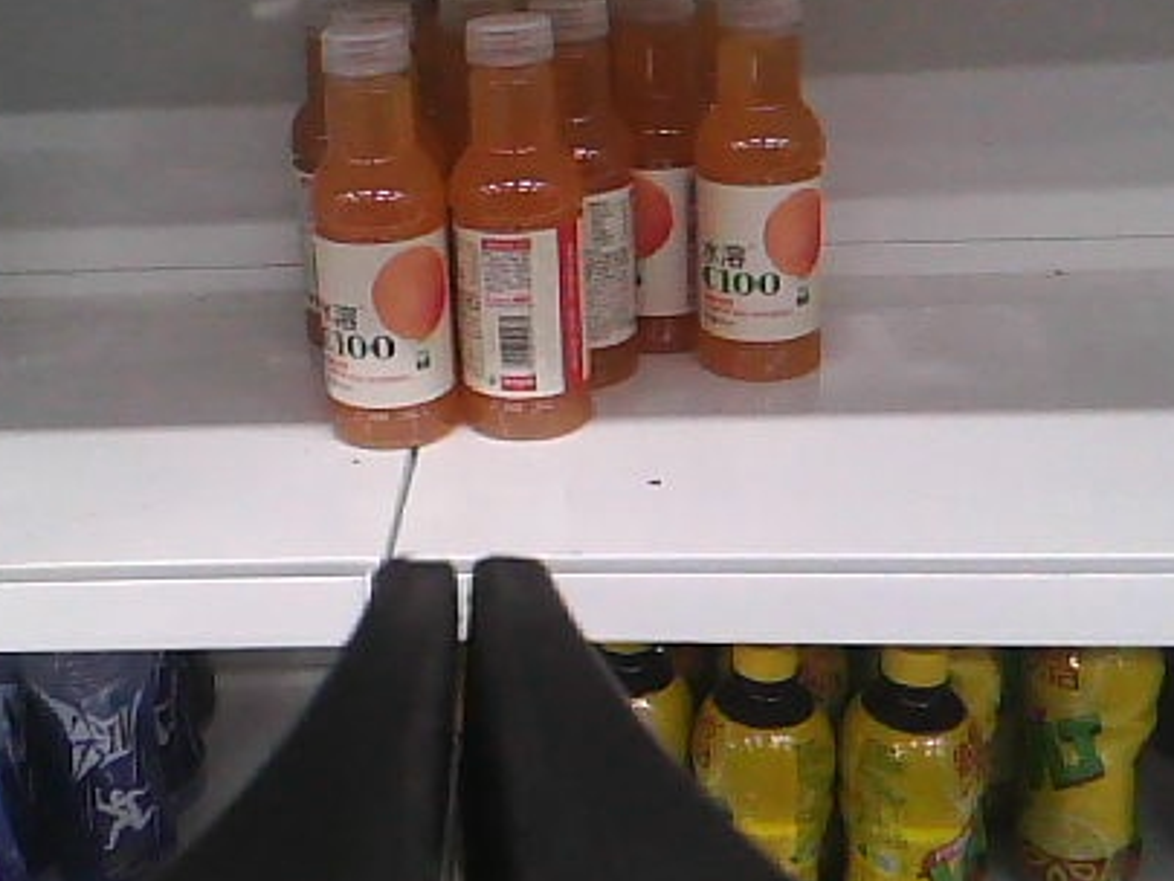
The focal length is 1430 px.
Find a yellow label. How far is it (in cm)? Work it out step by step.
Position in the image: (908, 786)
Edges: (852, 838), (965, 844)
Apparent size = √((965 - 852)² + (844 - 838)²) = 113 px
Actual size ≈ 5.1 cm
Distance from the camera = focal length × actual size / apparent size = 1430 × 5.1 / 113 = 64.5 cm
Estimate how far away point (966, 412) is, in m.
0.684
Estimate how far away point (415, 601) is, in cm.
10.6
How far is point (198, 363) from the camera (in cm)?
79.9
